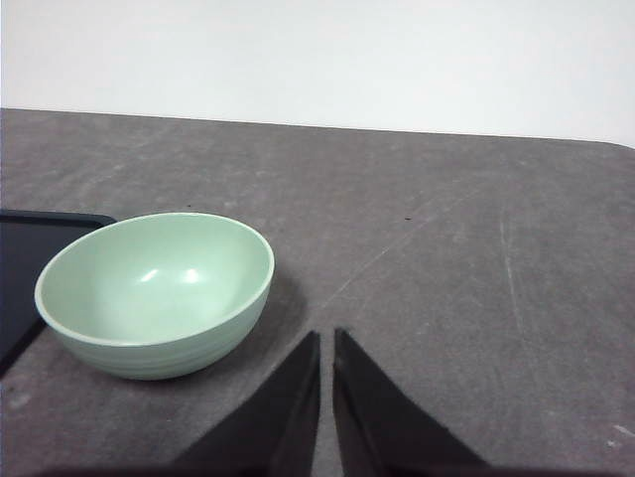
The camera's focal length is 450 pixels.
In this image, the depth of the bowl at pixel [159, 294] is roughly 33.4 cm.
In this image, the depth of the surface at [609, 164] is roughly 62.4 cm.
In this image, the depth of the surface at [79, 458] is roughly 22.7 cm.
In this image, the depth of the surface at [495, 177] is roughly 56.5 cm.
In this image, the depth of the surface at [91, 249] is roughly 30.3 cm.
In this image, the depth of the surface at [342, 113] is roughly 69.3 cm.
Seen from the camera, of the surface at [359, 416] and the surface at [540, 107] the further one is the surface at [540, 107].
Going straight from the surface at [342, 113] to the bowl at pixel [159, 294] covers 45.4 cm.
